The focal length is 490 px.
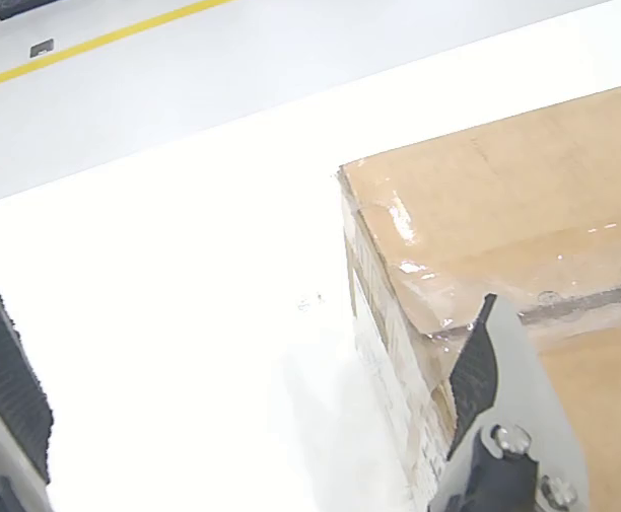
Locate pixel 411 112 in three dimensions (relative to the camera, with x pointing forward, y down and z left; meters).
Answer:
(0.498, -0.141, -0.098)

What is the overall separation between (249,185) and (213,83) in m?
1.242

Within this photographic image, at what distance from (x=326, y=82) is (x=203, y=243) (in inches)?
46.90

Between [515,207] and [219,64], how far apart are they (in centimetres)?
159.7

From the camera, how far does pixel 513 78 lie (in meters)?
0.505

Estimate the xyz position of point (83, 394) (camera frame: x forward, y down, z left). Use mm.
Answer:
(369, 114, 184)

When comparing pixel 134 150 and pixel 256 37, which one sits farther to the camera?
pixel 256 37

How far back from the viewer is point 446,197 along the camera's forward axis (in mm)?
237

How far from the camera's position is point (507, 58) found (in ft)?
1.712

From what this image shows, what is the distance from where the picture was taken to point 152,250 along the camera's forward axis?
445 millimetres

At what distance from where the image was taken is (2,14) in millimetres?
2115

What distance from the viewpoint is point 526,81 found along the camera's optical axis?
0.501m

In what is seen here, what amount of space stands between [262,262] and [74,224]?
216 millimetres

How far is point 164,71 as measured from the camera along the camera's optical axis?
1.664m

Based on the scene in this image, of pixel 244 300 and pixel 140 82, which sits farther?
pixel 140 82

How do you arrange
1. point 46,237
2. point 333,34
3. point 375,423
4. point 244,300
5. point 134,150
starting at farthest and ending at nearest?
1. point 333,34
2. point 134,150
3. point 46,237
4. point 244,300
5. point 375,423

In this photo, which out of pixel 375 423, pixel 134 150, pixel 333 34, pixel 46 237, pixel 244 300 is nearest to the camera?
pixel 375 423

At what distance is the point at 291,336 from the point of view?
37.8 cm

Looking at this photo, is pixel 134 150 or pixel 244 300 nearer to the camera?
pixel 244 300

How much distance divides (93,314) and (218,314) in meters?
0.120

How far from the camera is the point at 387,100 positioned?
20.21 inches

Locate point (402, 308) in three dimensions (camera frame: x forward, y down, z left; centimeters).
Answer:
(20.9, 2.2, -3.8)

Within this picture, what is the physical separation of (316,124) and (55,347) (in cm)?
33.4
